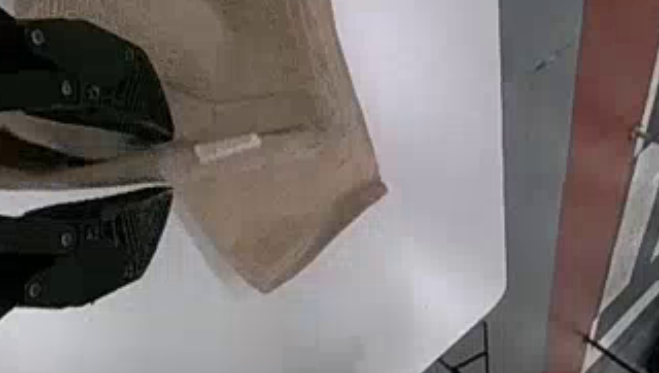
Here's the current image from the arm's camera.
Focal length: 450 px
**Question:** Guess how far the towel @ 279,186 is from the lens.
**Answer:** 0.39 meters

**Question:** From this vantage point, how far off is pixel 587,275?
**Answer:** 3.82 meters

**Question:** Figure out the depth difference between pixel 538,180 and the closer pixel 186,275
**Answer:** 2.11 meters

